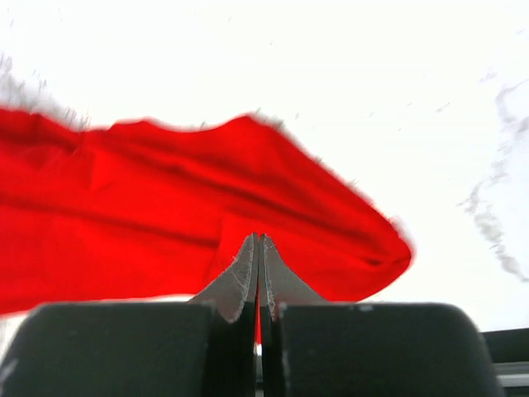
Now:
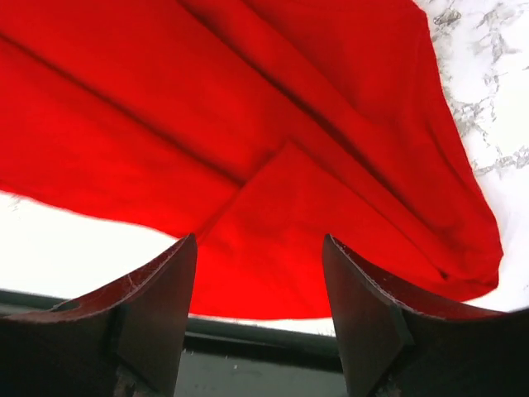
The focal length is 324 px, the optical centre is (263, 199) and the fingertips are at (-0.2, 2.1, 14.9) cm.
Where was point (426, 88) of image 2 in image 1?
[290, 157]
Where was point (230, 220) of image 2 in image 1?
[216, 270]
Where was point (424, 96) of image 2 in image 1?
[291, 161]
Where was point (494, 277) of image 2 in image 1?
[410, 251]
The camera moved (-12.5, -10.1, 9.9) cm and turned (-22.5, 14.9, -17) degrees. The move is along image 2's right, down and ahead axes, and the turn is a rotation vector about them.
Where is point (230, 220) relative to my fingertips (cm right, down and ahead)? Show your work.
Match in image 1: (216, 270)
Lens distortion: small
Corrected for the turn = (216, 270) rotated by (22.5, -14.9, 17) degrees = (123, 111)
Shift in y = 111 − 220 = -109 px
Pixels from centre = 111 − 199 = -88 px
Depth = (focal length × move down − pixels from centre × move ahead) / shift = (324 × (-10.1) − (-88) × 9.9) / (-109) = (-3272.4 − (-871.2)) / (-109) = -2401.2 / (-109) = 22.0 cm
Right of the camera = (x − centre x) × depth / focal length = (230 − 263) × 22.0 / 324 = -2.2 cm
Down from the camera = (y − centre y) × depth / focal length = (220 − 199) × 22.0 / 324 = 1.4 cm
From the fingertips = (right, down, depth) − fingertips = (-2.2, 1.4, 22.0) − (-0.2, 2.1, 14.9) = (-2.0, -0.7, 7.1) cm
Would closing now pinch that exact spot? no
